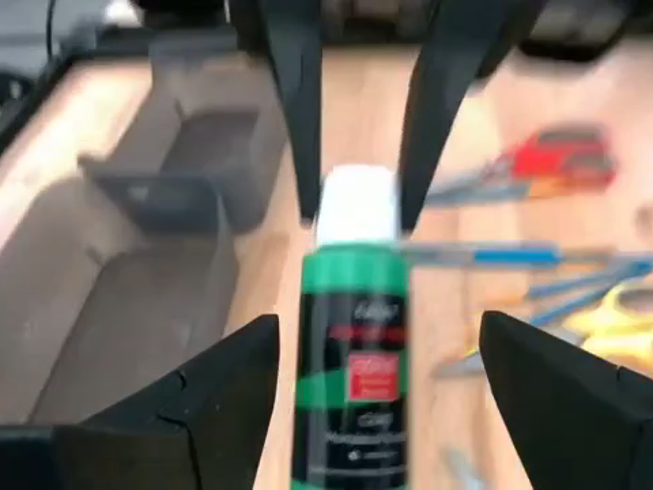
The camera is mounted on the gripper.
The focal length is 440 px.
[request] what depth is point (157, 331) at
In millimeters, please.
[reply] 334 mm
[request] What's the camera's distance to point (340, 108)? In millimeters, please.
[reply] 475 mm
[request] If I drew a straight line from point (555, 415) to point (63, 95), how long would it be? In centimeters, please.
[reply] 63.7 cm
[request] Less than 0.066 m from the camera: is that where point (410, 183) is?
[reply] nope
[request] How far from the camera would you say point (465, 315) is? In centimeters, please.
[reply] 31.2 cm
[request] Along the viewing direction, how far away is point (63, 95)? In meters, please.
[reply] 0.550 m
